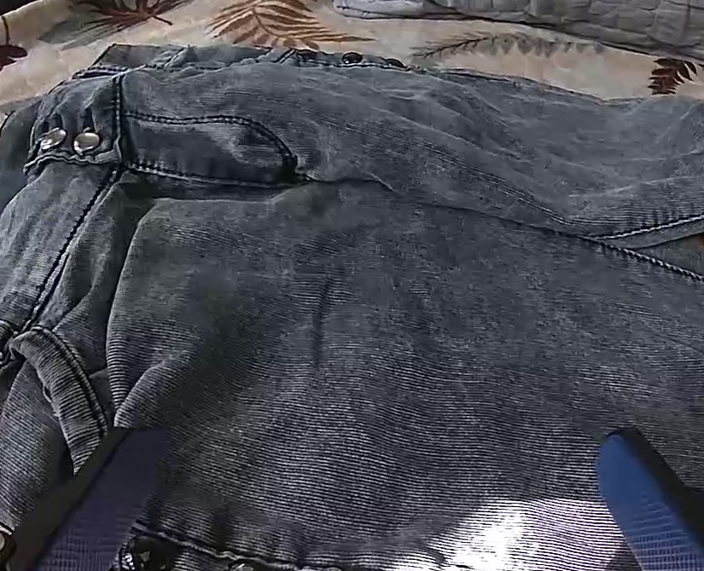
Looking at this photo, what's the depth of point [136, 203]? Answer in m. 0.236
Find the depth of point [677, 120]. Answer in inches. 11.7
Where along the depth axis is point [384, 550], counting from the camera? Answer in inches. 5.9
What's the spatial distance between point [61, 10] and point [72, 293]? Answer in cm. 40.7
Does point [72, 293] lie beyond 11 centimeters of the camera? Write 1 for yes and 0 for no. 1
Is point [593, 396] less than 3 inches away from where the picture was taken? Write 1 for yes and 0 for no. 0
